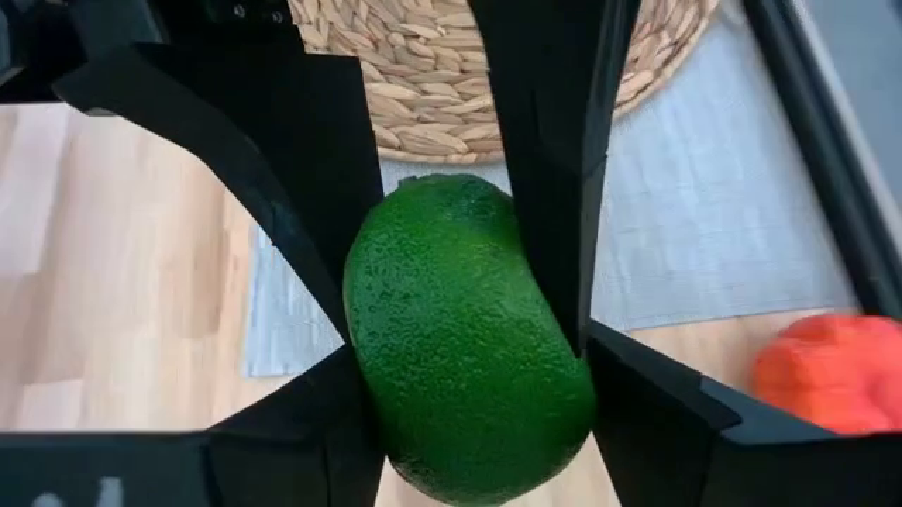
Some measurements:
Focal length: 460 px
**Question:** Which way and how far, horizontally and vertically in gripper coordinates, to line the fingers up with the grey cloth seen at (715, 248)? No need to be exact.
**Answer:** 15 centimetres to the right; 4 centimetres down

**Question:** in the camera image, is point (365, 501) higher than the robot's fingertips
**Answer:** no

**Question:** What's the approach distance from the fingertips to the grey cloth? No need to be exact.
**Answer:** 17 centimetres

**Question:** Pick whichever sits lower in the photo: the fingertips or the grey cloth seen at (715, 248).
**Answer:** the fingertips

